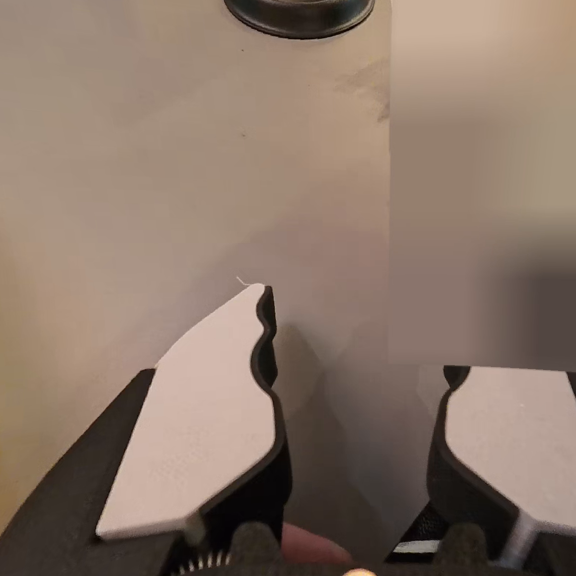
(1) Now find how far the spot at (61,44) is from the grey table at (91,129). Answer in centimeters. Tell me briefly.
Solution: My estimate is 6.9cm.
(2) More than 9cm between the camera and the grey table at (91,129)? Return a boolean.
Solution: true
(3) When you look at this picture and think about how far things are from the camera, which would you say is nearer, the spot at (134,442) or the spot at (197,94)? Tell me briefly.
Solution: It's the spot at (134,442).
